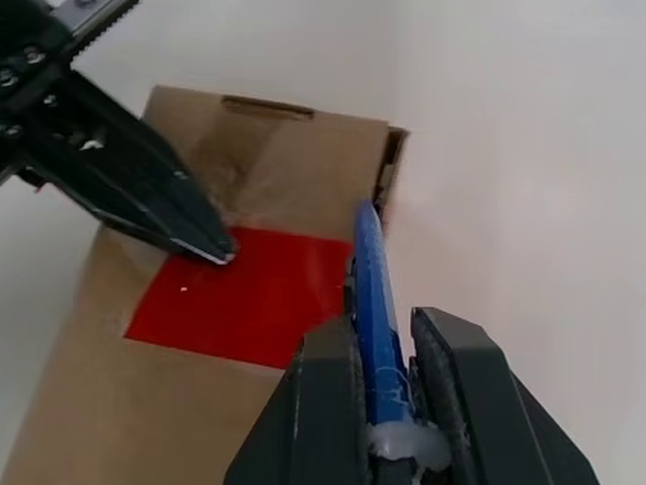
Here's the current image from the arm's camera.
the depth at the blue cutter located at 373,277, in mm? I'd estimate 107 millimetres.
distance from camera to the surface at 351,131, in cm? 18.4 centimetres or so.
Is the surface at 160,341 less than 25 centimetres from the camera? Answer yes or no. yes
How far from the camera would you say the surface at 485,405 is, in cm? Its depth is about 6.5 centimetres.
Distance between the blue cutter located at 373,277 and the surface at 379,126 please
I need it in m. approx 0.087 metres
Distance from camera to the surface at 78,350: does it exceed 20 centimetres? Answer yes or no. no
